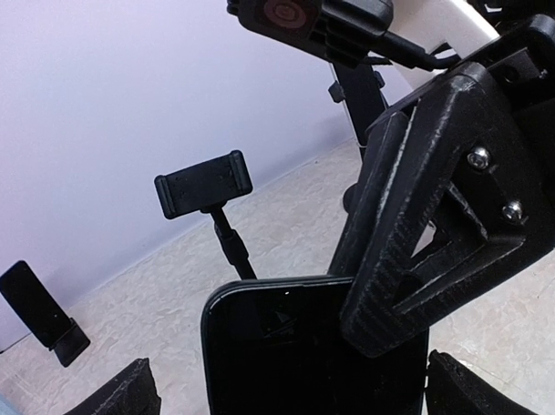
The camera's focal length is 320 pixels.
In camera coordinates, the phone @ [284, 375] has a depth of 3.3 in.
The sideways and vertical offset from the gripper's axis to the phone @ [284, 375] is 0.1 in left and 0.4 in up.
